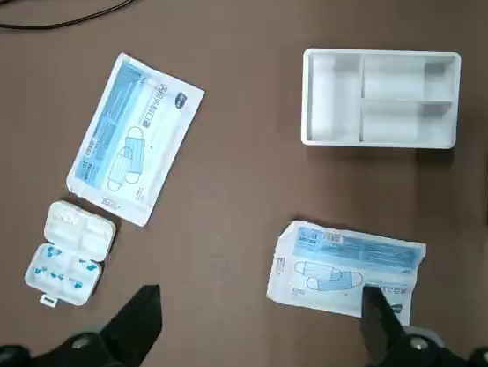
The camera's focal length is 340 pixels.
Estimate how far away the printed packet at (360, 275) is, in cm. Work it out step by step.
Physical size ≈ 24.3 cm
Edge pixels: (273, 259), (415, 285)
Size in pixels = √((415 - 273)² + (285 - 259)²) = 144 px
Depth = focal length · physical size / size in pixels = 340 · 24.3 / 144 = 57.4 cm
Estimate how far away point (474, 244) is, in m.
0.567
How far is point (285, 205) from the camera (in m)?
0.567
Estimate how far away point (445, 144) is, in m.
0.532
